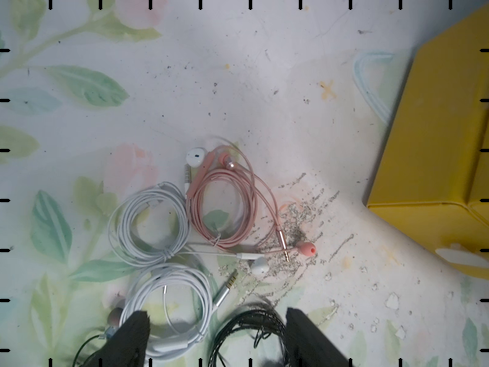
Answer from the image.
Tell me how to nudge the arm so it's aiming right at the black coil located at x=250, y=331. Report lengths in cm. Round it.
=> 3cm right, 9cm down
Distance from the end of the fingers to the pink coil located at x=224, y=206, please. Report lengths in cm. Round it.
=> 9cm
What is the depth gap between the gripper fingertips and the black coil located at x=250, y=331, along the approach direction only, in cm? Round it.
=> 5cm
